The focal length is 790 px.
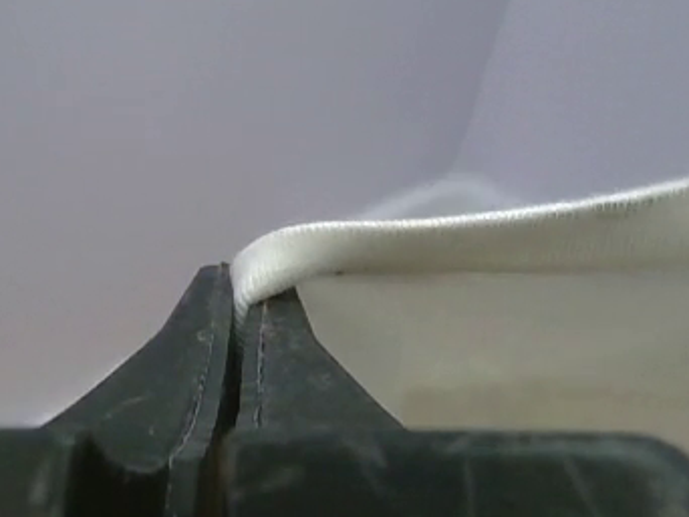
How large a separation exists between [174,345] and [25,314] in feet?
1.698

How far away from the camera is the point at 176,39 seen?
51.2 cm

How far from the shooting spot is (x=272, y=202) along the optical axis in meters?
0.699

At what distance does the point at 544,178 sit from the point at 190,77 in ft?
1.369

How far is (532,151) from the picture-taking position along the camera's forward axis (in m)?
0.814

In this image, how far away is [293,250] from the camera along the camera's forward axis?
133 millimetres

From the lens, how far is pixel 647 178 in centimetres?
73.8

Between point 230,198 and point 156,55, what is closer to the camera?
point 156,55

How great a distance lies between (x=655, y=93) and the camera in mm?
701

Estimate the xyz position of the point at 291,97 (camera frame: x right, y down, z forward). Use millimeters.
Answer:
(-44, -130, 630)

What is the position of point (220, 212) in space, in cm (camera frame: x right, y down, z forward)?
(-10.4, -3.9, 65.5)

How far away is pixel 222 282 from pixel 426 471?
0.102 meters

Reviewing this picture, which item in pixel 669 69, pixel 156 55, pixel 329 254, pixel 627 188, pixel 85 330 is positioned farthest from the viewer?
pixel 627 188

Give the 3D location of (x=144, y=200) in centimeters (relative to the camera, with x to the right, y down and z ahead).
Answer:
(-15.2, -4.4, 58.6)

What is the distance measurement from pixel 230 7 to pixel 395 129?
0.892ft

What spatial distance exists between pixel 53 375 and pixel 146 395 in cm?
59.5

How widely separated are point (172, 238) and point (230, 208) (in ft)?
0.194

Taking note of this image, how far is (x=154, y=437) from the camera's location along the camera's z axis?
0.240 ft

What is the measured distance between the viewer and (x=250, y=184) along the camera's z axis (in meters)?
0.661

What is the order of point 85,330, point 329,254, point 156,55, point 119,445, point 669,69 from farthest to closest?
point 669,69
point 85,330
point 156,55
point 329,254
point 119,445

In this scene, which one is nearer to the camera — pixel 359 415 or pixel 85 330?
pixel 359 415

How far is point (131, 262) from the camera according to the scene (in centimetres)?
62.0

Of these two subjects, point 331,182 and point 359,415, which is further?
point 331,182
